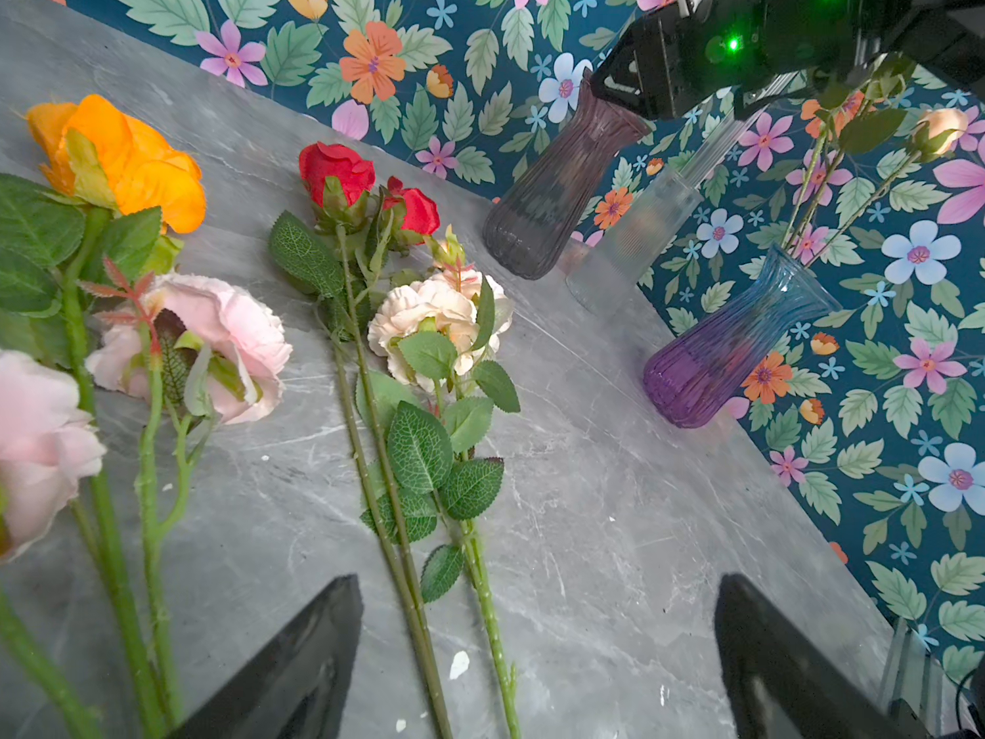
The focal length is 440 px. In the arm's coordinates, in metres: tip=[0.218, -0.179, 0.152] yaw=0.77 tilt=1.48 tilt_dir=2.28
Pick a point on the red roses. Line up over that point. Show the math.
Red roses: pixel (337, 165)
Going straight down, the gripper lands: below the image
Error right in the image ≈ -0.136 m
Error up in the image ≈ 0.296 m
Image right, in the arm's axes = (cos(yaw), sin(yaw)) = (cos(0.77), sin(0.77)) = (0.718, 0.696)
Image up, in the arm's axes = (-sin(yaw), cos(yaw)) = (-0.696, 0.718)
Move = error right · image right + error up · image up = -0.136 · (0.718, 0.696) + 0.296 · (-0.696, 0.718) = (-0.304, 0.118) m
Target = tip + move = (0.218, -0.179) + (-0.304, 0.118) = (-0.086, -0.061) m
Length of the move = √((-0.304)² + 0.118²) = 0.326 m
Lined up before moving (within 0.02 m)? 0.326 ≥ 0.02, so no
